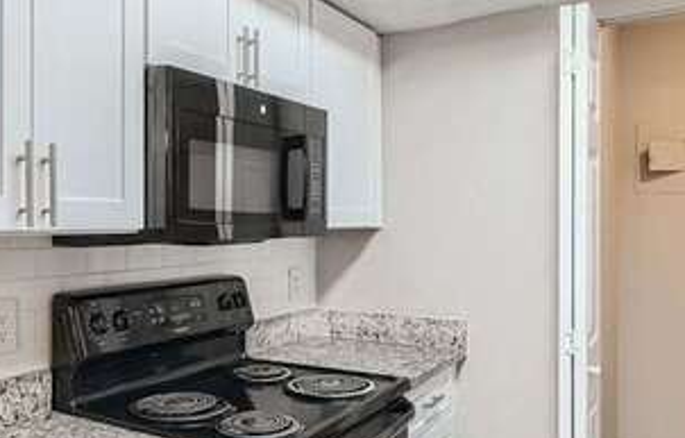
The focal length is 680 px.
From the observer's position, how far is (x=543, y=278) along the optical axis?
255 centimetres

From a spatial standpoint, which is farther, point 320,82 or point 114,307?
point 320,82

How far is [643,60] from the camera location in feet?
13.3

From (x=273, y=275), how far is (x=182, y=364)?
69cm

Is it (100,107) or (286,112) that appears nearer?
(100,107)

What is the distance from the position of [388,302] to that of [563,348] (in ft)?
2.55

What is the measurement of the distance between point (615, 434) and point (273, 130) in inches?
123

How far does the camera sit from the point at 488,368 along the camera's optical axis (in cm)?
264

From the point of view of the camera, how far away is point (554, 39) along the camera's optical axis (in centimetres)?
255

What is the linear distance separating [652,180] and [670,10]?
1850 millimetres

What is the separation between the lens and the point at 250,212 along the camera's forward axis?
1865mm

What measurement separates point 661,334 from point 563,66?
244 centimetres

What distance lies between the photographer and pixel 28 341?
161 cm

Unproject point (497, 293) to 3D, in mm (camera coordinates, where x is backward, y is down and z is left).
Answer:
(-2626, 276, -553)

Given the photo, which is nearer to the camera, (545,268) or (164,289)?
(164,289)

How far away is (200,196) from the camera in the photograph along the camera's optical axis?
5.50 ft

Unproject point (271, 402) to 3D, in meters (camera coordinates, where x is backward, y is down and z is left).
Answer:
(-1.85, 0.50, 0.20)

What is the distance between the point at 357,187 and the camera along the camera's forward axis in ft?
8.55

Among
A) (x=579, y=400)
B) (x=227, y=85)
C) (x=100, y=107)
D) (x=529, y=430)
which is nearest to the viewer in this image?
(x=100, y=107)

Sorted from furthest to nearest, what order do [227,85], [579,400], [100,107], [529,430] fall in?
[529,430] > [579,400] > [227,85] > [100,107]

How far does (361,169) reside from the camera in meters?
2.65

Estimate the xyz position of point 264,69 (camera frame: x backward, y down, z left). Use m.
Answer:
(-2.02, -0.45, 0.24)

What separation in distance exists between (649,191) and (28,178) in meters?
3.63
